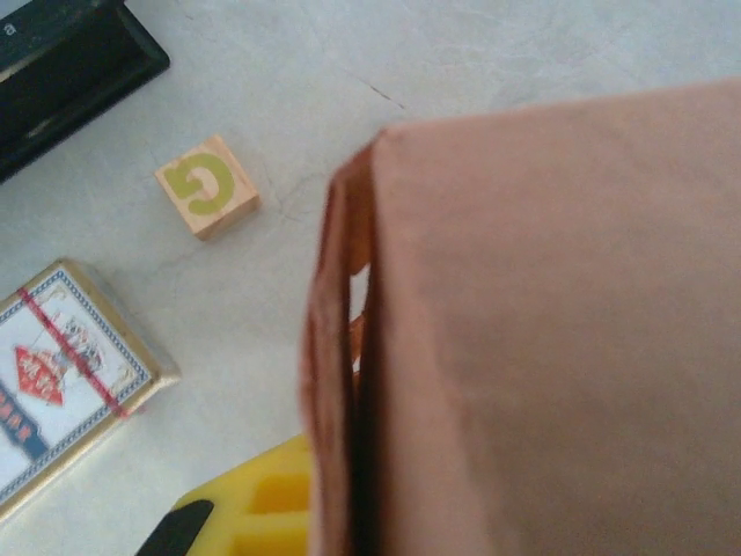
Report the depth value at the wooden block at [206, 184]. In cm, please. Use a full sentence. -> Seen from the camera, the wooden block at [206, 184] lies at a depth of 17.4 centimeters.
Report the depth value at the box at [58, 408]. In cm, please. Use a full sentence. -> Seen from the camera, the box at [58, 408] lies at a depth of 15.5 centimeters.
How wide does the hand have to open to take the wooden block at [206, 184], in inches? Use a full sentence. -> The wooden block at [206, 184] is approximately 1.1 inches in width.
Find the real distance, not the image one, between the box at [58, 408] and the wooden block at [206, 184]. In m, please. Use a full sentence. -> The segment joining the box at [58, 408] and the wooden block at [206, 184] has a length of 0.094 meters.
